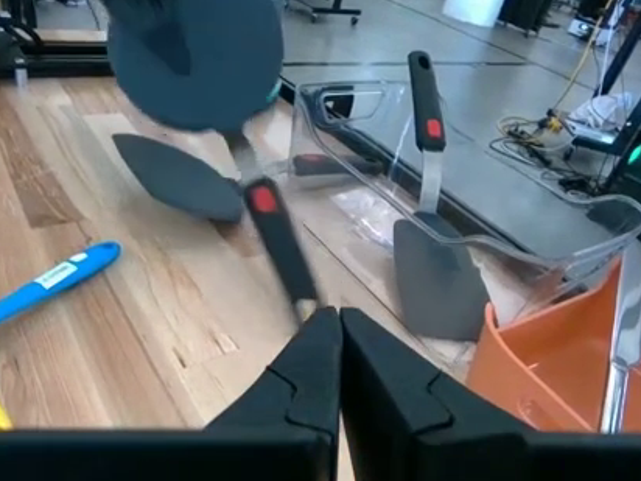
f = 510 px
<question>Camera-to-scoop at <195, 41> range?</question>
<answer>33.7 centimetres.</answer>
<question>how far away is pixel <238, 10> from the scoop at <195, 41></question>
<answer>My estimate is 3.6 centimetres.</answer>
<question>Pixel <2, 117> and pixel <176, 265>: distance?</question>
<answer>Looks like 27.3 centimetres.</answer>
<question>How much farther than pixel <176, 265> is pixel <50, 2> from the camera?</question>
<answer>I'd say 291.2 centimetres.</answer>
